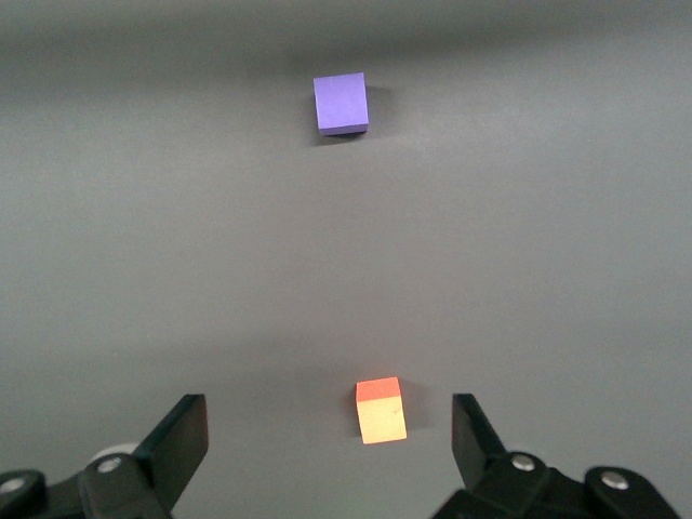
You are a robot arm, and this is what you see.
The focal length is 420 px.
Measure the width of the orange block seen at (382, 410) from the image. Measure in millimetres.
65 mm
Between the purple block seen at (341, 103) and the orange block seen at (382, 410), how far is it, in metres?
0.406 m
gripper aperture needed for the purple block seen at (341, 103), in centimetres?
6.3 cm
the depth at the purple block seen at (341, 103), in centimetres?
51.4 cm
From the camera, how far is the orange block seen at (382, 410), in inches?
22.5 in
